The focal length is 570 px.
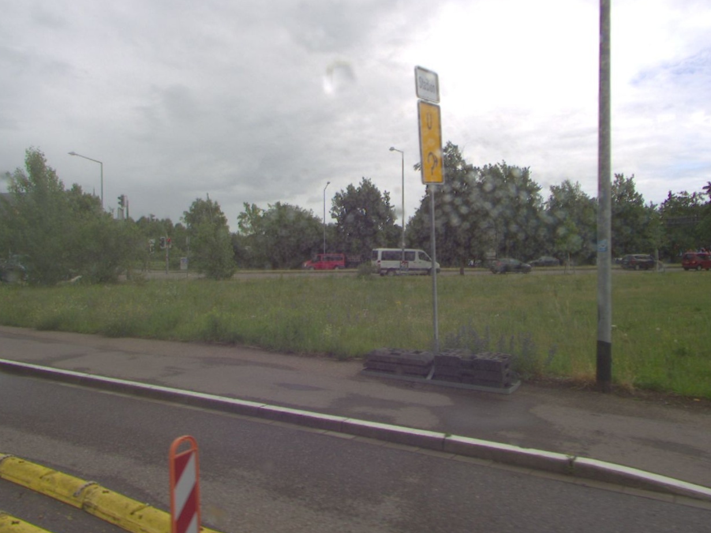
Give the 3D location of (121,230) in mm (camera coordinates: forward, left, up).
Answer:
(27273, 11293, 1678)

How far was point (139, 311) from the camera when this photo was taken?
13.1 metres

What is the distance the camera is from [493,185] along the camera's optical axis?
146 ft

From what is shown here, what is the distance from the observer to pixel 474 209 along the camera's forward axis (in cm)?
4355

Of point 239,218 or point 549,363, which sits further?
point 239,218

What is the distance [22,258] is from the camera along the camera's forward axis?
24201 mm

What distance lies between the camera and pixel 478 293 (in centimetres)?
2389

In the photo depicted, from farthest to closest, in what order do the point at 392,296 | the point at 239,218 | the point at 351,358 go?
1. the point at 239,218
2. the point at 392,296
3. the point at 351,358

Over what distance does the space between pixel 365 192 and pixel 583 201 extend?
31.9 metres

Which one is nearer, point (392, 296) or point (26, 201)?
point (392, 296)

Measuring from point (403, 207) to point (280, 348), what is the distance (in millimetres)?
36363

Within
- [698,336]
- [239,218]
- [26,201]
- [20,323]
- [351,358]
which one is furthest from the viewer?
[239,218]

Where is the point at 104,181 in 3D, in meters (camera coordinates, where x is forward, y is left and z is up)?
(50.44, 22.44, 7.30)

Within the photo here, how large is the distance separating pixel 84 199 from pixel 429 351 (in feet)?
236

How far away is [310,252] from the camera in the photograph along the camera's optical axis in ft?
244

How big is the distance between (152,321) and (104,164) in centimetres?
4460

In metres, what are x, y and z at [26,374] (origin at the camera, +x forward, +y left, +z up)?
(7.91, 4.61, -1.44)

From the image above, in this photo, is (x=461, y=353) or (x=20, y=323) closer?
(x=461, y=353)

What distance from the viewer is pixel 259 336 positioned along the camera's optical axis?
9237 mm

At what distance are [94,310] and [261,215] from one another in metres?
58.5

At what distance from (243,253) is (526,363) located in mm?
69378

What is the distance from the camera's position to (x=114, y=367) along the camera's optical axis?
7.67 metres

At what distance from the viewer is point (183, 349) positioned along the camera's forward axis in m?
8.94
